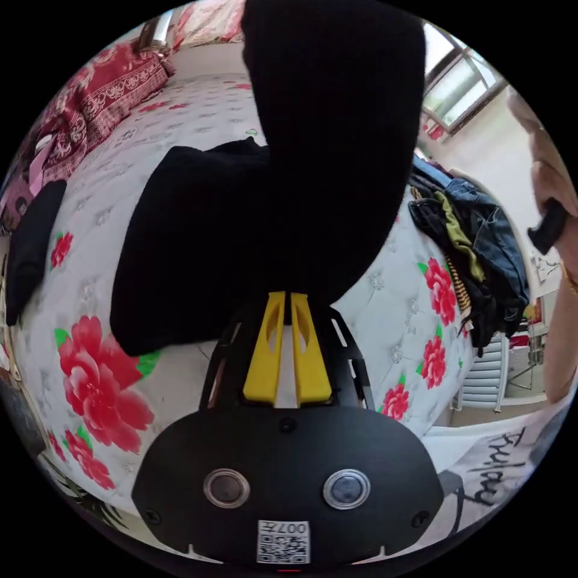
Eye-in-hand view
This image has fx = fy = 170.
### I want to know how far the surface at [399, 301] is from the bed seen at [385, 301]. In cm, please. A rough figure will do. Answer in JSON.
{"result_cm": 5}

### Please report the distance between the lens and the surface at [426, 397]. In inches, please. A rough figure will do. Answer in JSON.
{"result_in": 11}

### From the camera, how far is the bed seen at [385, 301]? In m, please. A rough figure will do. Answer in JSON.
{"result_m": 0.29}

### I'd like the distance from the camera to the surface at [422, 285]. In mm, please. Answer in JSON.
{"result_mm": 348}

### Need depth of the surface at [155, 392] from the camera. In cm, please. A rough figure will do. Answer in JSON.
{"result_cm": 15}

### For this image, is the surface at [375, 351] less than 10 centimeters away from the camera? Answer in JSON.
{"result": false}

